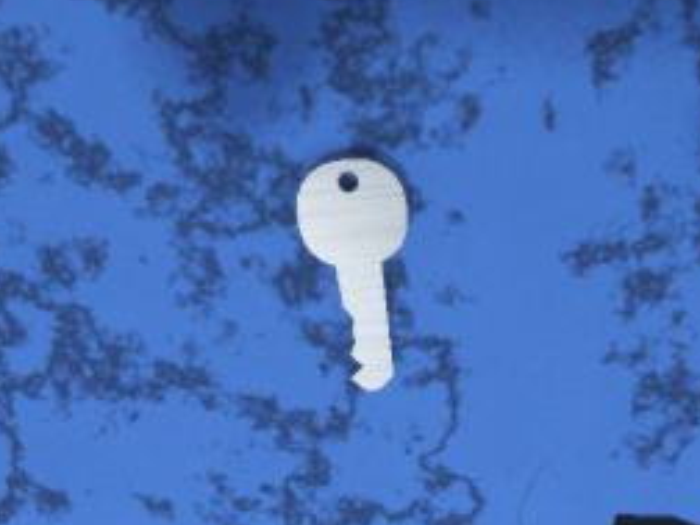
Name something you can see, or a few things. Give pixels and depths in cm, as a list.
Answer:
- key (356,248): 17.2 cm

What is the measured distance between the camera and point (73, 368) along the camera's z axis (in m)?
0.189

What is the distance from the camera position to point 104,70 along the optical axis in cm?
16.9

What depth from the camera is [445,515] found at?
194 millimetres

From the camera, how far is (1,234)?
0.180 meters

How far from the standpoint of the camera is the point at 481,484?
0.628ft
